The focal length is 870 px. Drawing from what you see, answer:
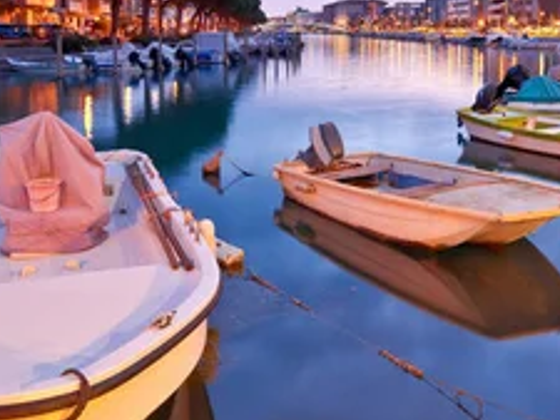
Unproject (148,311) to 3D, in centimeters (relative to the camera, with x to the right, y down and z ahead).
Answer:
(-87, 67, 606)

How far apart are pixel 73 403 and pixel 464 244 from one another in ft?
26.8

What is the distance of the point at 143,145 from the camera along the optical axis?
2491 cm

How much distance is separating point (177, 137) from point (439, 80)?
93.4 ft

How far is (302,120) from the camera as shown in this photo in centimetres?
3102

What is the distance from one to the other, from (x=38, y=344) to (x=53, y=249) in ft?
7.80

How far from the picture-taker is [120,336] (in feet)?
18.3

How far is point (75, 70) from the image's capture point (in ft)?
174

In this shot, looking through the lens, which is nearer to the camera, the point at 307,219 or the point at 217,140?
the point at 307,219

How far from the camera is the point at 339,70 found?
63469mm

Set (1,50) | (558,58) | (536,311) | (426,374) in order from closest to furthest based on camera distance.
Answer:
1. (426,374)
2. (536,311)
3. (1,50)
4. (558,58)

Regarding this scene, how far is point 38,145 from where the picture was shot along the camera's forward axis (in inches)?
316

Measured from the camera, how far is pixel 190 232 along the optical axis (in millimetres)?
7703

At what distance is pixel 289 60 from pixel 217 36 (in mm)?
11216

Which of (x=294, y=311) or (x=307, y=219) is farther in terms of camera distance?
(x=307, y=219)

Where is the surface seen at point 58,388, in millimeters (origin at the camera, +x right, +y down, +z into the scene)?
(-1110, 892, 4689)

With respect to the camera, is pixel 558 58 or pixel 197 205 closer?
pixel 197 205

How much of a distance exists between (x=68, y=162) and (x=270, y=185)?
10.2 metres

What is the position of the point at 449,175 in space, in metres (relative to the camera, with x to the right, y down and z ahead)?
(2.57, -0.53, 12.96)

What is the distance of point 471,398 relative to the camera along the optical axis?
306 inches

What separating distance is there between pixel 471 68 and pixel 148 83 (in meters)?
28.9

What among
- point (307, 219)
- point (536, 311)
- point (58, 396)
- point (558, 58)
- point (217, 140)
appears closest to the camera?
point (58, 396)

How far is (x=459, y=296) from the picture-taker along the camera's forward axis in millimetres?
10431
